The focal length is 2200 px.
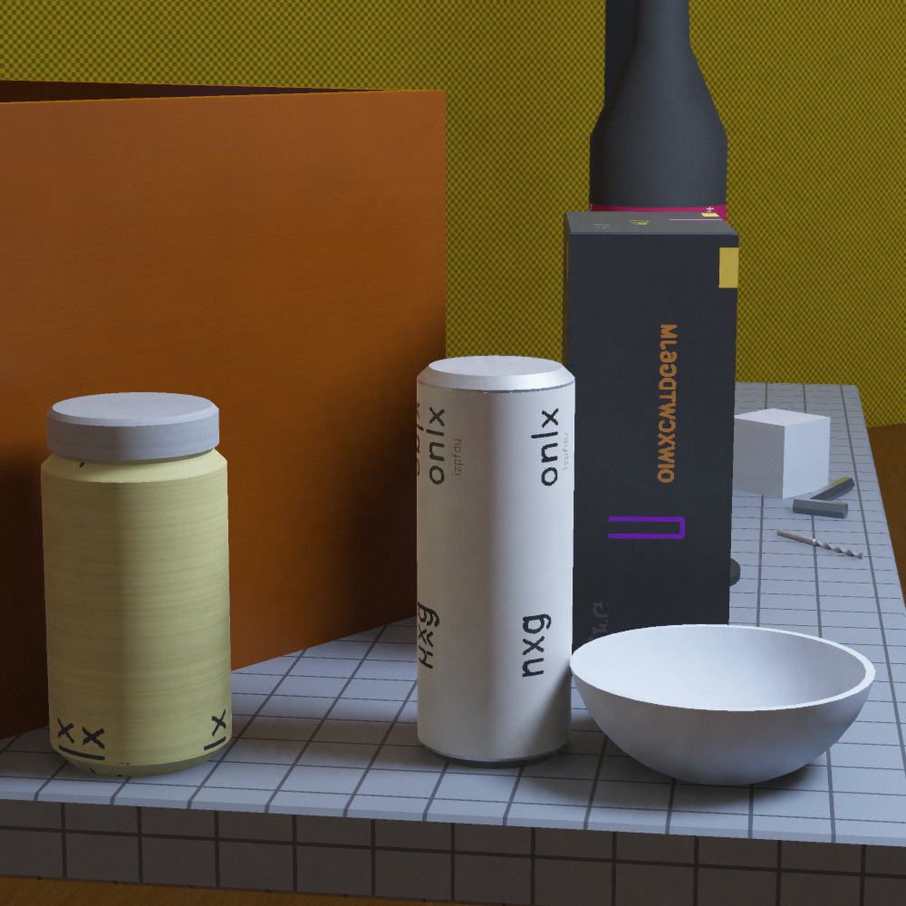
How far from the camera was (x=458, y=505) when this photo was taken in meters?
0.723

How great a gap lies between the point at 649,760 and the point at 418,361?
0.826 feet

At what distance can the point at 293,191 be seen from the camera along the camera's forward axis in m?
0.848

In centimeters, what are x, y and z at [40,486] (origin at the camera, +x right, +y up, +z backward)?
(-14.5, -1.2, -77.1)

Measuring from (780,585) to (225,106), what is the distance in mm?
344

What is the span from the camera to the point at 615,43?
261.2 cm

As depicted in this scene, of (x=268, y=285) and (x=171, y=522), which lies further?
(x=268, y=285)

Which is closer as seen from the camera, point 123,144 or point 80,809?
point 80,809

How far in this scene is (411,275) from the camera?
0.906 meters

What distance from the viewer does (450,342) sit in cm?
455.9

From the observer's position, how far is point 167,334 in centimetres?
80.7

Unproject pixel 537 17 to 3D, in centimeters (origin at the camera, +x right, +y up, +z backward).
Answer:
(17.5, 90.0, -454.9)

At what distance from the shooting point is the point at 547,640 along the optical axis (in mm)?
736

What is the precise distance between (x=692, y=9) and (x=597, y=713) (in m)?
4.202

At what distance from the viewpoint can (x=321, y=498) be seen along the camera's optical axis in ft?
2.890

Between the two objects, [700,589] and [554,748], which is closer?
[554,748]

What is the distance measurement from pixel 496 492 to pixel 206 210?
17.5 cm
